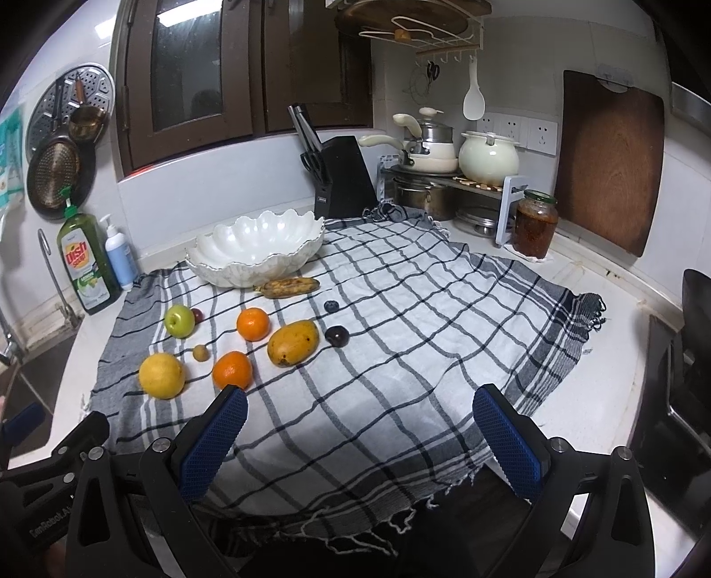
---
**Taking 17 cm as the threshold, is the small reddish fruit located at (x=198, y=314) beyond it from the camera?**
Yes

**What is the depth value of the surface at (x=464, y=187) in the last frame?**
Approx. 55.8 cm

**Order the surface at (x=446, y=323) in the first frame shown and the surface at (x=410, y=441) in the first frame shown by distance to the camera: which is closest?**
The surface at (x=410, y=441) in the first frame shown

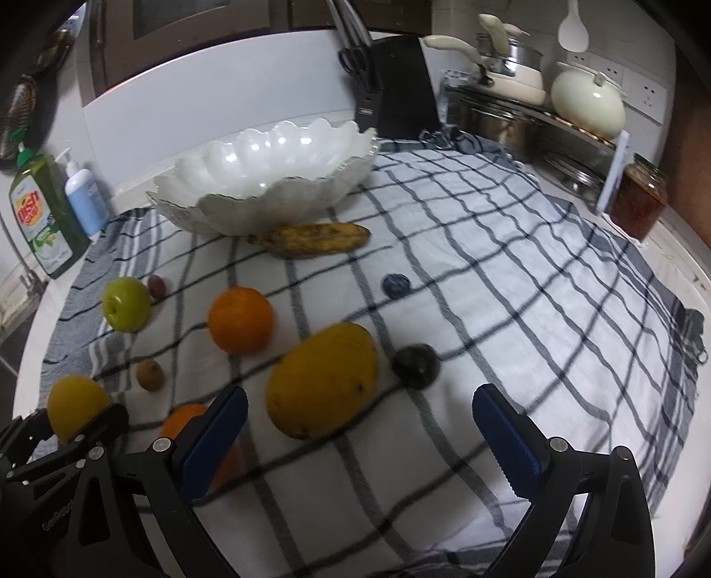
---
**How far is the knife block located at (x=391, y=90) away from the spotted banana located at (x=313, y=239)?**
Approx. 35.3 cm

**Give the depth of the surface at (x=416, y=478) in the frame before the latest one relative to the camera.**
Approx. 20.0 cm

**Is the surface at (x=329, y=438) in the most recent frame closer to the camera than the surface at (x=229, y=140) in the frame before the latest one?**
Yes

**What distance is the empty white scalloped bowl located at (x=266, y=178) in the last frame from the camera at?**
Approx. 35.0 cm

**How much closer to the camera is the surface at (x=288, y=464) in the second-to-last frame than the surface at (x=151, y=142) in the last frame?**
10.5 cm

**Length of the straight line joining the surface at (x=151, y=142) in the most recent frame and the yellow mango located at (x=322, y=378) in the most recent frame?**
Approx. 51.6 cm

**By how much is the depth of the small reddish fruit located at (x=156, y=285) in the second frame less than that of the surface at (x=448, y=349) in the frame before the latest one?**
11.6 cm

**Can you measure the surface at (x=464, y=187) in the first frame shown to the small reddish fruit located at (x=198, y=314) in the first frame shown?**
Approx. 60.0 cm

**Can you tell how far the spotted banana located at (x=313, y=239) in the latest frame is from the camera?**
Approx. 21.9 cm

